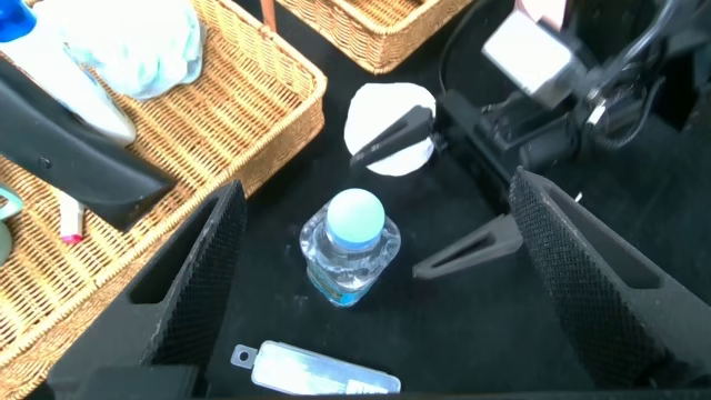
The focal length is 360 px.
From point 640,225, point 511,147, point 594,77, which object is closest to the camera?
point 594,77

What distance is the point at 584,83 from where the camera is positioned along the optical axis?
0.567ft

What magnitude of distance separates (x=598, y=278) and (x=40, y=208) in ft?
1.44

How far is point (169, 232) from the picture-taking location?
28.9 cm

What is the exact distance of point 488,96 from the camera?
439 millimetres

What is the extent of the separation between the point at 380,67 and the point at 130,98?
0.912 ft

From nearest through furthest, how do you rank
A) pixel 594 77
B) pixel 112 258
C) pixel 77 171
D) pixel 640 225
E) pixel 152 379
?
1. pixel 152 379
2. pixel 594 77
3. pixel 77 171
4. pixel 112 258
5. pixel 640 225

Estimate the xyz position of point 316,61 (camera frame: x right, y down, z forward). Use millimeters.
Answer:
(-40, -168, 438)

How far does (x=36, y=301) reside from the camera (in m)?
0.31

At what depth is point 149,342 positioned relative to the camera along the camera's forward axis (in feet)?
0.23

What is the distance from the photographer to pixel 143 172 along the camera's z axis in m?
0.30

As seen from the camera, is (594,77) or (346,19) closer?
(594,77)

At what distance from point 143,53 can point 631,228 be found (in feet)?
1.70

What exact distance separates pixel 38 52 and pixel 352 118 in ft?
0.83

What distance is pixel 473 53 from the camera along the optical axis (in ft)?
1.52

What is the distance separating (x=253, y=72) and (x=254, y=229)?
183 millimetres

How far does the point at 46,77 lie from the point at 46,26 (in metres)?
0.04

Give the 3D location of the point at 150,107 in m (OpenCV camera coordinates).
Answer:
(-0.209, -0.097, 0.376)

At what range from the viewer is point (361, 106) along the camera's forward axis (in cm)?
37.6

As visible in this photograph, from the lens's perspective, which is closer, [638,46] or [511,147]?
[638,46]

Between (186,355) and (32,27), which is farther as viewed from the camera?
(32,27)

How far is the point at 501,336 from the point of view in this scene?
0.33m

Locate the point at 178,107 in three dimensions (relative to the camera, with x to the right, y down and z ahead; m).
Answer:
(-0.181, -0.097, 0.380)
